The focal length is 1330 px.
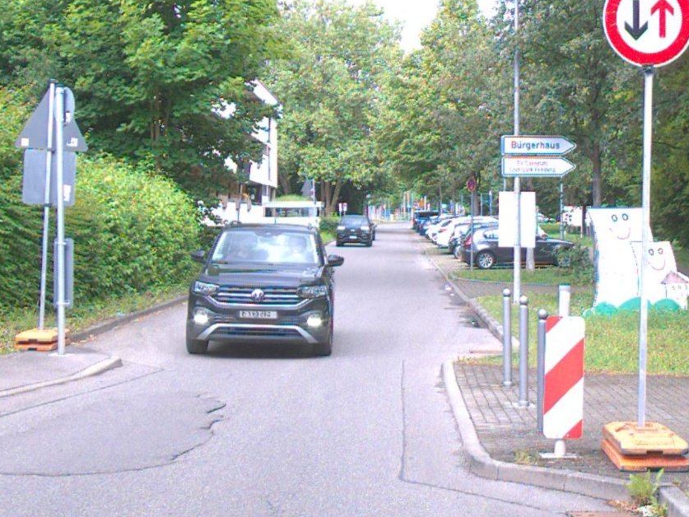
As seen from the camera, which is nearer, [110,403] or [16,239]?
[110,403]

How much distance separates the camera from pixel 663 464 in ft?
26.0

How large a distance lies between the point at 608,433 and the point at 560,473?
4.97ft

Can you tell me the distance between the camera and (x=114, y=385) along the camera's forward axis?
13.2m

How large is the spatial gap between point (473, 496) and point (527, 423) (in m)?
2.74

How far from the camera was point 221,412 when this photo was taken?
11.6 meters

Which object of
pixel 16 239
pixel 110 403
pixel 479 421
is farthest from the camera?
pixel 16 239

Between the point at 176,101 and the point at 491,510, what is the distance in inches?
977

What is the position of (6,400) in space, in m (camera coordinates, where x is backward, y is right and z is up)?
(-12.05, -2.99, -1.20)

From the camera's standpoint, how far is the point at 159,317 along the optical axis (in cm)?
2239

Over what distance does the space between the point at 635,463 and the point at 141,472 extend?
3113mm

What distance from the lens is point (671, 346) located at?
16.7 m

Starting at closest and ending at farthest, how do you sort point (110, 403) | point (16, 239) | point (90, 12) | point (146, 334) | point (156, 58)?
point (110, 403) < point (16, 239) < point (146, 334) < point (156, 58) < point (90, 12)

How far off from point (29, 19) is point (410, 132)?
33.7 metres

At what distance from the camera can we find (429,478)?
8269 mm

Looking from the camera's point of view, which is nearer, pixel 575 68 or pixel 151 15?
pixel 575 68

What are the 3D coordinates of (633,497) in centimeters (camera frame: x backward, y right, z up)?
(-754, 165, -130)

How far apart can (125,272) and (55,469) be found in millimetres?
14209

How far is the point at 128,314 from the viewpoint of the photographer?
21.1 meters

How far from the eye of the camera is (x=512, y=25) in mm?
25973

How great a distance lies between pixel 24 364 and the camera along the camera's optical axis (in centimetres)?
1441

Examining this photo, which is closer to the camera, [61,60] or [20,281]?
[20,281]

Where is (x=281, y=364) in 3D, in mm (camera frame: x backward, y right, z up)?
(-15441, -711, -1158)
